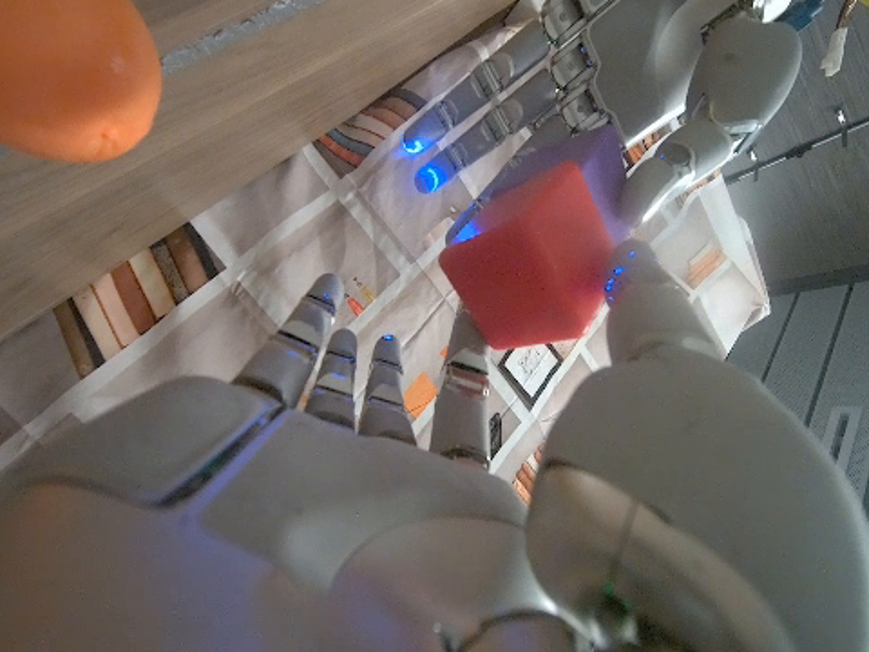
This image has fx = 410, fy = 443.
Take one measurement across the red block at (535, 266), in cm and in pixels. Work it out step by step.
Actual size ~ 5.6 cm
Opposite edges: (462, 302), (607, 231)
Size in pixels = sqrt((607 - 462)**2 + (302 - 231)**2) = 161 px
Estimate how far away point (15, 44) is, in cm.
12.9
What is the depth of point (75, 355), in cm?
41.9
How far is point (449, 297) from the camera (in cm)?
61.7
